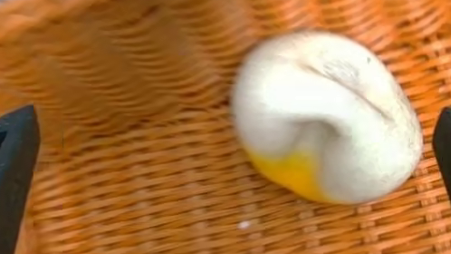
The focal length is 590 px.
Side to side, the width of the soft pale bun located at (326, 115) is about 5.7 cm.
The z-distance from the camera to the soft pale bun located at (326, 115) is 19.1 cm.
